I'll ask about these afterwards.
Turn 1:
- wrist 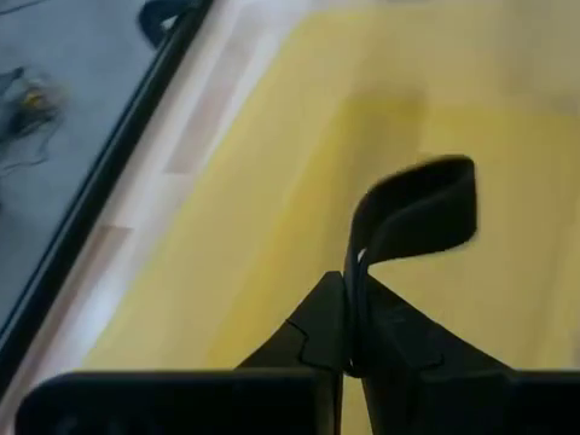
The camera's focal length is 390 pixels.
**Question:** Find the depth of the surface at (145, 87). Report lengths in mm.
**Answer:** 404mm

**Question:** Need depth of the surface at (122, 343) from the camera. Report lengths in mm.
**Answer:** 210mm

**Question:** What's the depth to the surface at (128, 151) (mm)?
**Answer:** 383mm

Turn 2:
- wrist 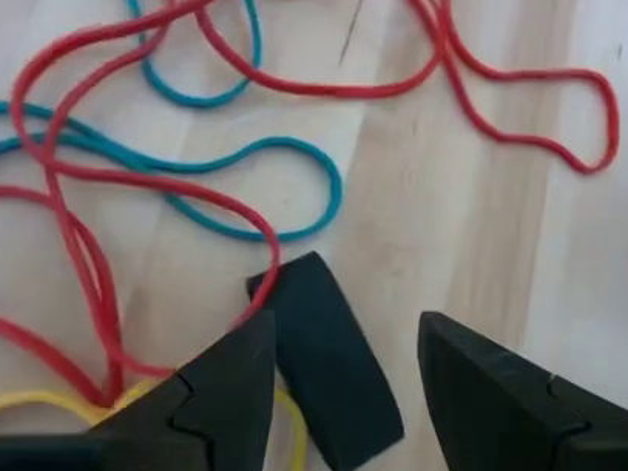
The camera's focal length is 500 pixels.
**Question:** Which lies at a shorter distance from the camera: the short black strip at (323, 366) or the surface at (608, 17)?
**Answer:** the short black strip at (323, 366)

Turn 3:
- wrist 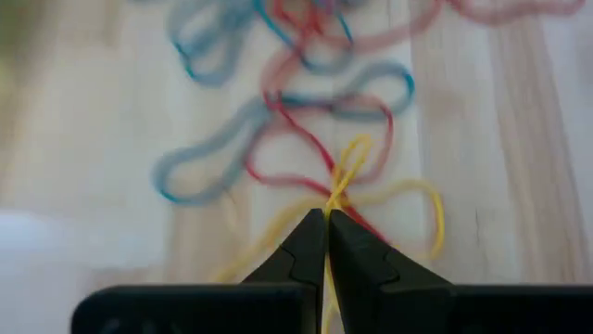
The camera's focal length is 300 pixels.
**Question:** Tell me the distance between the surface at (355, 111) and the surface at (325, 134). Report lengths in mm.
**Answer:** 21mm

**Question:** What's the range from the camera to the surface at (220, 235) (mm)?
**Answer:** 157mm

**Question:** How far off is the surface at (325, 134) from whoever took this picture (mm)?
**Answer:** 165mm

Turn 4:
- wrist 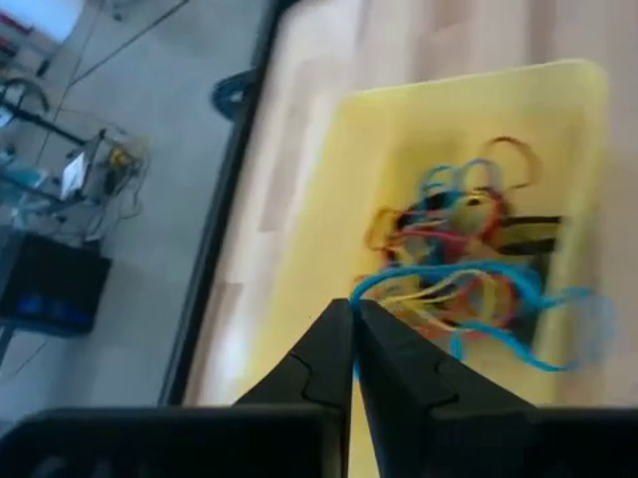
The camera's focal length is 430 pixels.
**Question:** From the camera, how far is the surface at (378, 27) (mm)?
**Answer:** 454mm

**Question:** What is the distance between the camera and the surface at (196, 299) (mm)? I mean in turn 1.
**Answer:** 237mm

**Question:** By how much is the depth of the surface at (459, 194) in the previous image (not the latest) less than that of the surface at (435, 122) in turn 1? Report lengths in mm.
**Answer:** 94mm

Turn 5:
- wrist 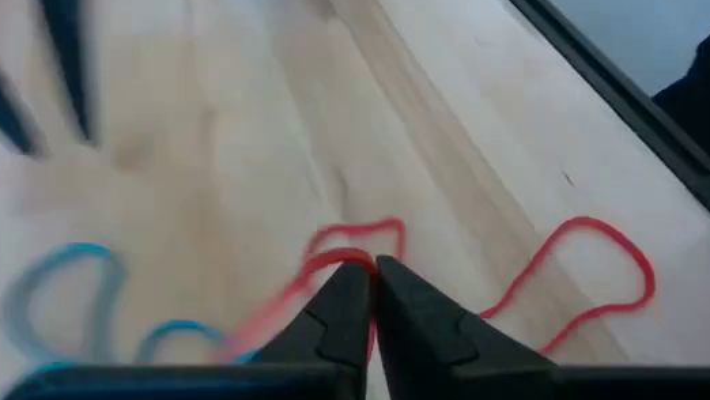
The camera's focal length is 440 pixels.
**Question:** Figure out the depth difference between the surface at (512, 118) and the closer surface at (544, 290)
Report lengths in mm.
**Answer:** 47mm

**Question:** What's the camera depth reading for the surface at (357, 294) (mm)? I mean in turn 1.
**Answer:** 90mm

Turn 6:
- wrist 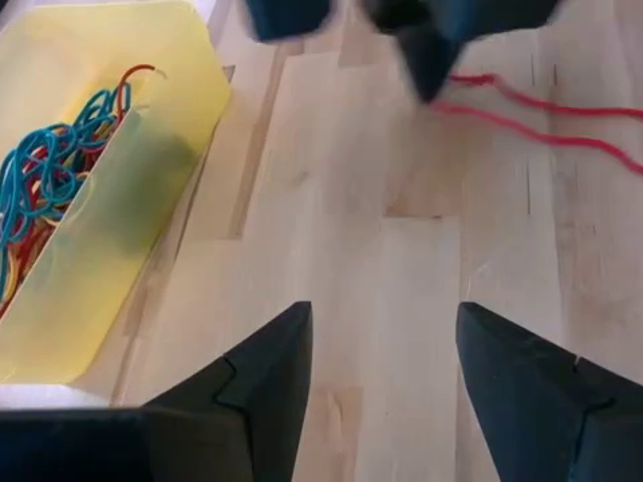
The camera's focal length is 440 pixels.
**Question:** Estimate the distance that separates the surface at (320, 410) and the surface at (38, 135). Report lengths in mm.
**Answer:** 275mm

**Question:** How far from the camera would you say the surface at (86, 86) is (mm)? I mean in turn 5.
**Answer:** 131mm

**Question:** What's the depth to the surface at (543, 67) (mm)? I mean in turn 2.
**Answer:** 181mm

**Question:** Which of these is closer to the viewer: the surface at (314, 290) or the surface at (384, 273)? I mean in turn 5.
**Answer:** the surface at (384, 273)

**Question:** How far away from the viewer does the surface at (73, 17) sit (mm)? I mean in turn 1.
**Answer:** 3121mm

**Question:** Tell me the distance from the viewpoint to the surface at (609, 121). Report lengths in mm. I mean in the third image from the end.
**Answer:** 276mm

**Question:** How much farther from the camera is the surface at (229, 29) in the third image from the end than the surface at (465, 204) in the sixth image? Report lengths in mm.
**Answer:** 2502mm

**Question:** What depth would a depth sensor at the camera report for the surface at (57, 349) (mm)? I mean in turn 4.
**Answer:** 2671mm

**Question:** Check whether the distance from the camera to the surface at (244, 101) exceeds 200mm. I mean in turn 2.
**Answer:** no

